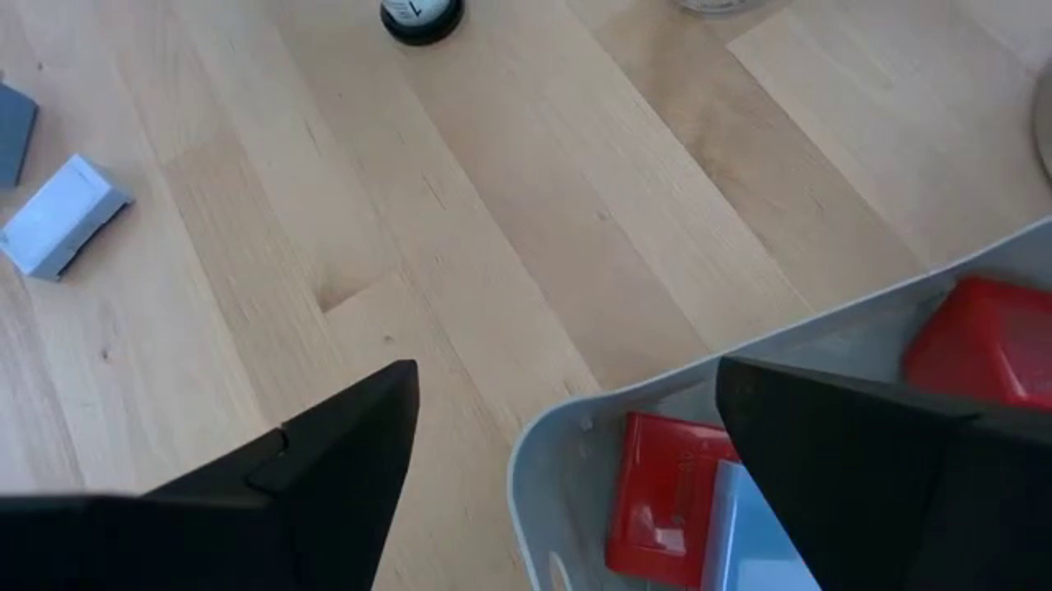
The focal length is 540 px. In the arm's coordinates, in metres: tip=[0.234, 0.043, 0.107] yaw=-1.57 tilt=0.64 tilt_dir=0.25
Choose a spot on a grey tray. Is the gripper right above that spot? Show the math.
Grey tray: pixel (691, 403)
Spot straight below the gripper: (590, 398)
Error right in the picture ≈ 0.037 m
Error up in the picture ≈ 0.002 m
Picture right, in the arm's axes = (cos(yaw), sin(yaw)) = (cos(-1.57), sin(-1.57)) = (0.001, -1.000)
Picture up, in the arm's axes = (-sin(yaw), cos(yaw)) = (1.000, 0.001)
Move = error right × picture right + error up × picture up = 0.037 × (0.001, -1.000) + 0.002 × (1.000, 0.001) = (0.002, -0.037) m
Goal = tip + move = (0.234, 0.043) + (0.002, -0.037) = (0.236, 0.006) m
Distance to move = √(0.002² + (-0.037)²) = 0.037 m
Lined up (within 0.02 m)? 0.037 ≥ 0.02, so no
